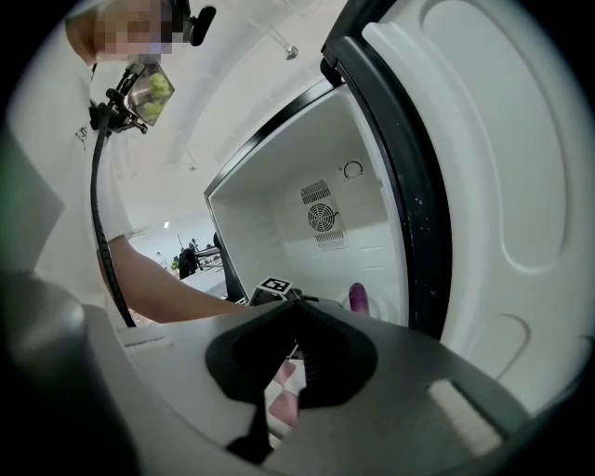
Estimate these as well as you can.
Which sits further from the lens, the point at x=378, y=242 or the point at x=204, y=117?
=> the point at x=204, y=117
Of the point at x=396, y=189 and the point at x=303, y=196, which sits deeper in the scene?
=> the point at x=303, y=196
Which is closer to where the photo was taken from, the point at x=277, y=260 or the point at x=352, y=182?
=> the point at x=352, y=182
Depth reading at the point at x=234, y=125, in centimeters?
=> 270.4 cm
